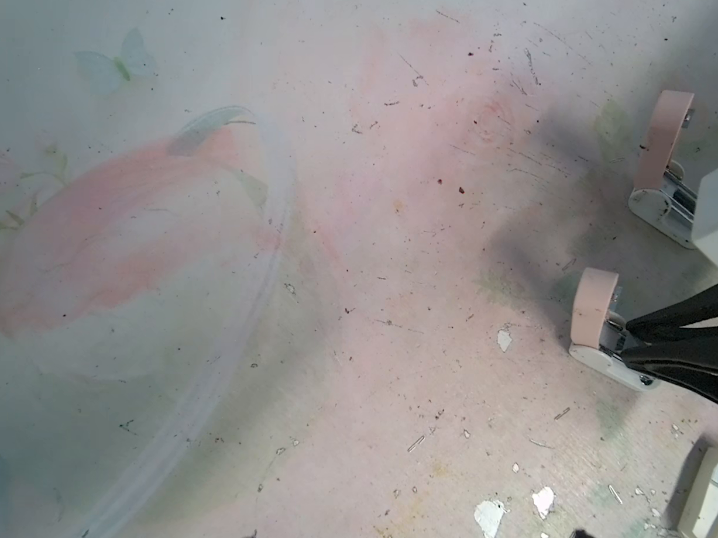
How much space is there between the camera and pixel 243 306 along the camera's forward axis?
0.800ft

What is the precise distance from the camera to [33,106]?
0.278 meters

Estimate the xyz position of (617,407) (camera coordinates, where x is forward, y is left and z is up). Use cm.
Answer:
(22.6, -16.7, -8.4)

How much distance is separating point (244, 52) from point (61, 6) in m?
0.111

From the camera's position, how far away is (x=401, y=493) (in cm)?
21.4

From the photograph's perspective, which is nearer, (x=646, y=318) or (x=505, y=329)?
(x=646, y=318)

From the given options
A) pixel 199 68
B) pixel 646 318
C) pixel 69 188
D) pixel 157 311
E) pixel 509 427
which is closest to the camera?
pixel 646 318

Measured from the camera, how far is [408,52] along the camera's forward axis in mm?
293

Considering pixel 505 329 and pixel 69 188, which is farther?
pixel 69 188

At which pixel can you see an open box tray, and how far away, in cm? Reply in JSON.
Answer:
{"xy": [714, 514], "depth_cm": 20.3}

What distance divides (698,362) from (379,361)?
0.537 ft

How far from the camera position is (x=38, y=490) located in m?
0.217

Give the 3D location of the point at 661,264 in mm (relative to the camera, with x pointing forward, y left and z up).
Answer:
(253, -213, 3)

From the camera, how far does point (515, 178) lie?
0.880ft

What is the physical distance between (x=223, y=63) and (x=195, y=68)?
1.8cm

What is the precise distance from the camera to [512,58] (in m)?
0.294

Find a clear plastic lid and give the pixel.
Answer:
(278, 216)

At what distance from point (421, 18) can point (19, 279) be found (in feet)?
0.960

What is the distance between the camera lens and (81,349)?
0.779 feet
